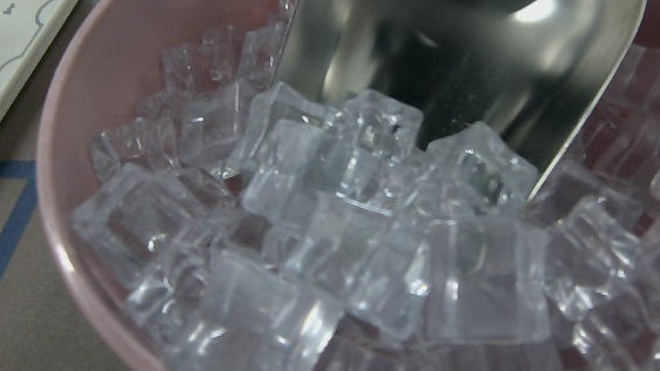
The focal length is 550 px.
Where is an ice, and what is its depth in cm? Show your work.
Pixel: (258, 330)
Opposite edges: (198, 308), (315, 362)
Size in the image = √((315 − 198)² + (362 − 308)²) = 129 px
Actual size ≈ 3.0 cm
Distance from the camera = focal length × actual size ÷ size in the image = 550 × 3.0 ÷ 129 = 12.8 cm
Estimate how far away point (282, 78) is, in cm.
19.1
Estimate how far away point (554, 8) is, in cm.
17.0
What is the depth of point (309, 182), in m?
0.16
